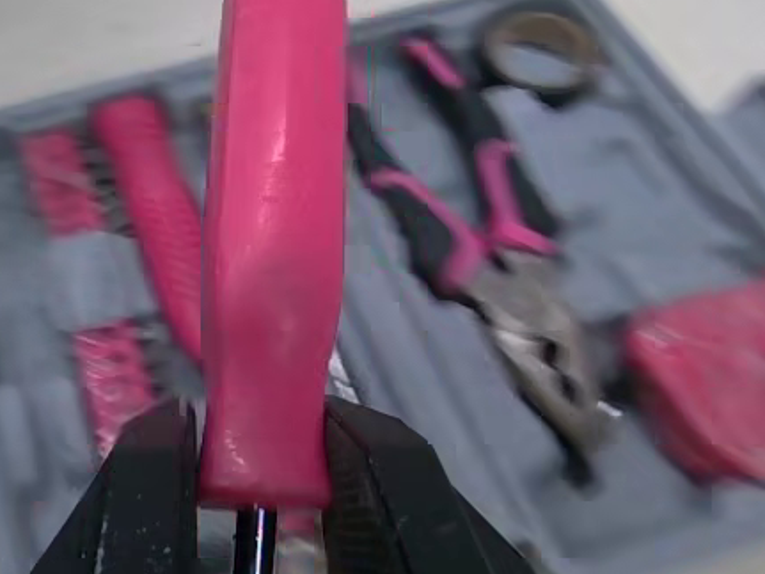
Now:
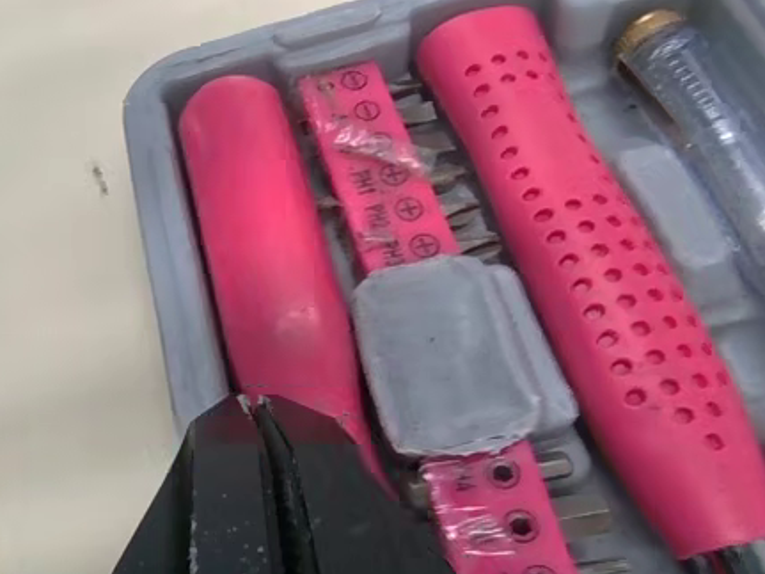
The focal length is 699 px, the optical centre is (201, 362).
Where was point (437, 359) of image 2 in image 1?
[85, 283]
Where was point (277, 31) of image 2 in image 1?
[9, 110]
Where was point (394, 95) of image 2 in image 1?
[78, 147]
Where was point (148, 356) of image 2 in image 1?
out of view
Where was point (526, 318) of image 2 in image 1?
[134, 262]
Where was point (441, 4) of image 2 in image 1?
[102, 97]
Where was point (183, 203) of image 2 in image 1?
out of view
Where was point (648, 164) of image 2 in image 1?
hidden
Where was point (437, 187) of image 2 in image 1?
[100, 198]
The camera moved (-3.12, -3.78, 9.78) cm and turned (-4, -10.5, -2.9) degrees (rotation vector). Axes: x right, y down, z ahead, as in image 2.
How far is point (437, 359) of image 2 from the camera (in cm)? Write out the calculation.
In image 1: (85, 283)
Lens distortion: small
With the camera's turn undone = (85, 283) rotated by (4, 10.5, 2.9) degrees = (219, 232)
Disparity in x = 219 - 437 = -218 px
Pixels from centre = 219 - 201 = 18 px
Depth = (focal length * move right - pixels from centre * move ahead) / disparity = (699 * (-3.12) - 18 * 9.78) / (-218) = (-2180.88 - 176.04) / (-218) = -2356.92 / (-218) = 10.8 cm
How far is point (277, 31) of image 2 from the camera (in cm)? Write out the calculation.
In image 1: (9, 110)
Lens distortion: small
With the camera's turn undone = (9, 110) rotated by (4, 10.5, 2.9) degrees = (152, 56)
Disparity in x = 152 - 277 = -125 px
Pixels from centre = 152 - 201 = -49 px
Depth = (focal length * move right - pixels from centre * move ahead) / disparity = (699 * (-3.12) - (-49) * 9.78) / (-125) = (-2180.88 - (-479.22)) / (-125) = -1701.66 / (-125) = 13.6 cm
